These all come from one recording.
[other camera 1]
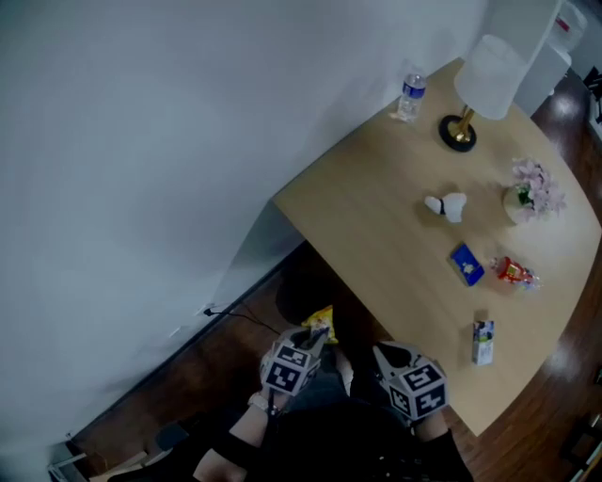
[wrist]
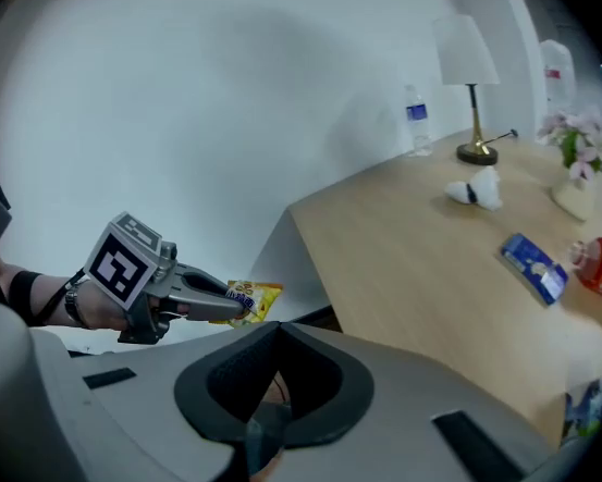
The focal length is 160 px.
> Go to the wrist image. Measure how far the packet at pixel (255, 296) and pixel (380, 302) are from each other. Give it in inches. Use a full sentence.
A string stretched from the packet at pixel (255, 296) to pixel (380, 302) would measure 6.8 in.
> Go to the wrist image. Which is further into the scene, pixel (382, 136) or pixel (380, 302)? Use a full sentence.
Looking at pixel (382, 136) and pixel (380, 302), the one further back is pixel (382, 136).
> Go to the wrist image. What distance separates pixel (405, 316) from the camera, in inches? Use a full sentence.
The camera is separated from pixel (405, 316) by 6.7 in.
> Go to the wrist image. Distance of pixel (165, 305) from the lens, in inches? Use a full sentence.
Pixel (165, 305) has a depth from the camera of 5.9 in.
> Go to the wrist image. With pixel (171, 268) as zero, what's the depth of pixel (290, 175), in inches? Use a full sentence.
Compared with pixel (171, 268), pixel (290, 175) is farther from the lens by 12.1 in.
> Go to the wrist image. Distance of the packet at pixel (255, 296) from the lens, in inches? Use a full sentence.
Judging by eye, the packet at pixel (255, 296) is 8.9 in from the camera.
